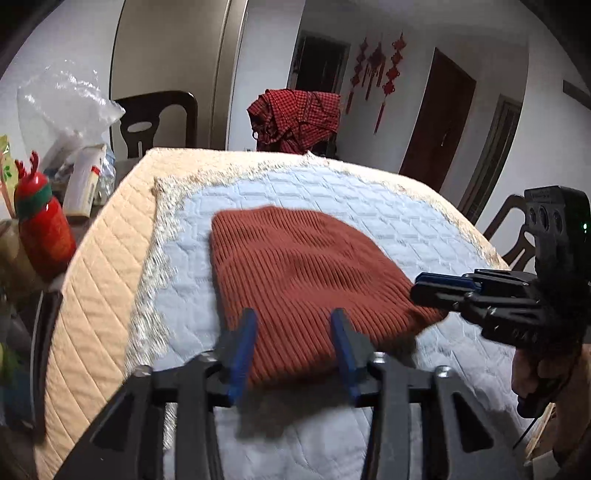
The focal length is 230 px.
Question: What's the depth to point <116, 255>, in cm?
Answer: I'd estimate 21 cm.

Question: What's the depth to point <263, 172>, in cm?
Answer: I'd estimate 43 cm.

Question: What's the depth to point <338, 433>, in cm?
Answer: I'd estimate 12 cm.

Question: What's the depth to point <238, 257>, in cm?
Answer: I'd estimate 19 cm.

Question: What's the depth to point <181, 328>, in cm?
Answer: I'd estimate 16 cm.

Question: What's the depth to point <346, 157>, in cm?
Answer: I'd estimate 309 cm.

